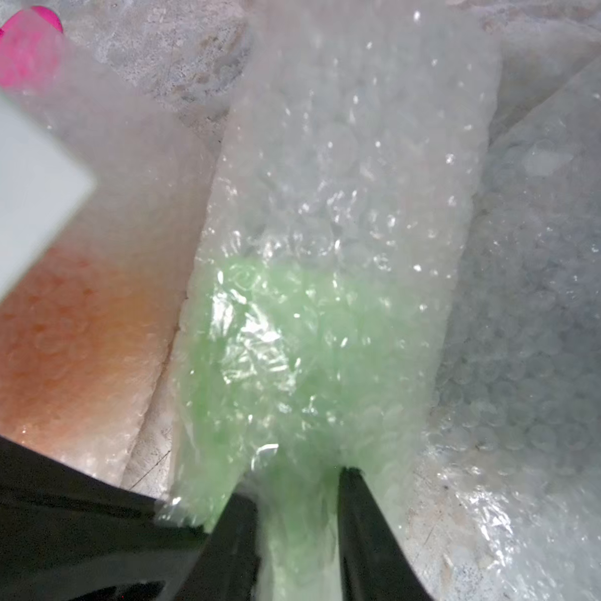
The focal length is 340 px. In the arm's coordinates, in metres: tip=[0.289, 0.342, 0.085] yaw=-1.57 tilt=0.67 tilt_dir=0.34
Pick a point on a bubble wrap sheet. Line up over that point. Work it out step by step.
Bubble wrap sheet: pixel (52, 370)
Where the gripper would land: (332, 434)
Gap right in the picture ≈ -0.119 m
Gap up in the picture ≈ 0.028 m
Picture right, in the arm's axes = (cos(yaw), sin(yaw)) = (cos(-1.57), sin(-1.57)) = (0.001, -1.000)
Picture up, in the arm's axes = (-sin(yaw), cos(yaw)) = (1.000, 0.001)
Move = gap right · picture right + gap up · picture up = -0.119 · (0.001, -1.000) + 0.028 · (1.000, 0.001) = (0.028, 0.119) m
Goal = tip + move = (0.289, 0.342) + (0.028, 0.119) = (0.317, 0.461) m
Length of the move = √(0.028² + 0.119²) = 0.122 m
Lined up already (within 0.02 m)? 0.122 ≥ 0.02, so no
